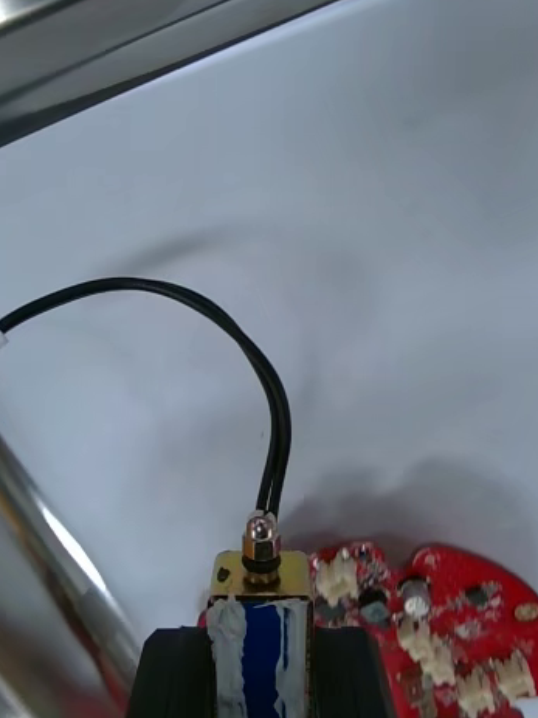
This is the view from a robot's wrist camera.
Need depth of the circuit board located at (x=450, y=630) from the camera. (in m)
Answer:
0.149 m
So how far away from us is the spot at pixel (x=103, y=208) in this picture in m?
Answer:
0.115 m
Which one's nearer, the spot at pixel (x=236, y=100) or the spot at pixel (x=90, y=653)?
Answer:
the spot at pixel (x=236, y=100)
